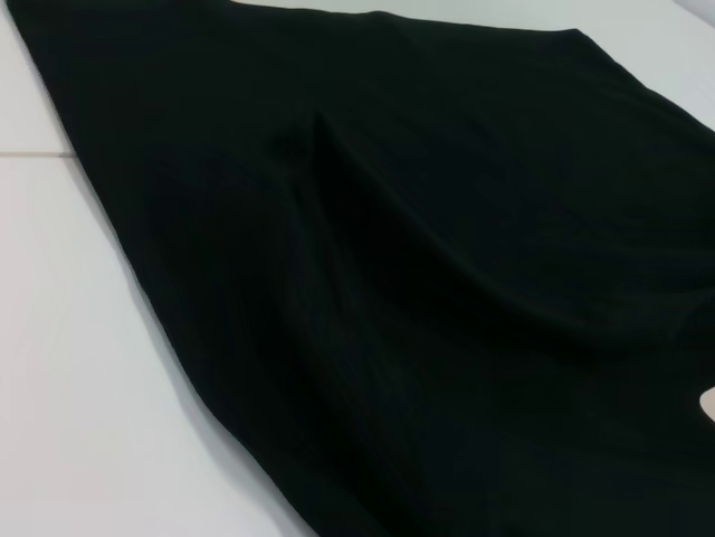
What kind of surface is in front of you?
It is a smooth, pale white surface with a thin seam line on the left side.
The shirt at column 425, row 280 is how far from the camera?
31.7cm
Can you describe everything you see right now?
A large piece of very dark, nearly black fabric, possibly a garment, is spread over a smooth white surface. It has a few soft folds, including a raised one curving through the middle. A small pale shape shows at the right edge.
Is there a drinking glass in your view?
No, I can't see a drinking glass.
